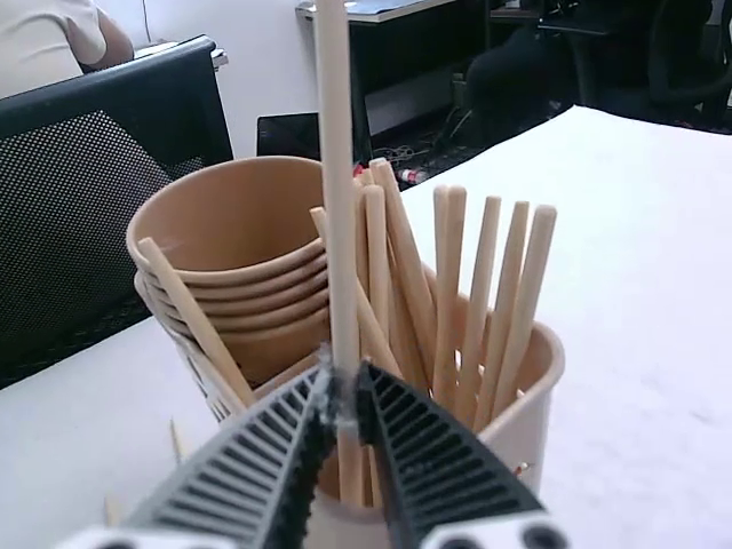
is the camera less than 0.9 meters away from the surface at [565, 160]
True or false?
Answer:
true
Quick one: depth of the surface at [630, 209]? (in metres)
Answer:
about 0.48 meters
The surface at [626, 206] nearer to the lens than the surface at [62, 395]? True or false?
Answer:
false
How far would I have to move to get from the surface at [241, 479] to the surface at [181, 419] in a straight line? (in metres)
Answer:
about 0.31 meters
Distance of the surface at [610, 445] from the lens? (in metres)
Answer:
about 0.30 meters
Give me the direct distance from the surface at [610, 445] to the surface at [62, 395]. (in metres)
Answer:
about 0.40 meters
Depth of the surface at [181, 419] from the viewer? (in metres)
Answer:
about 0.37 meters
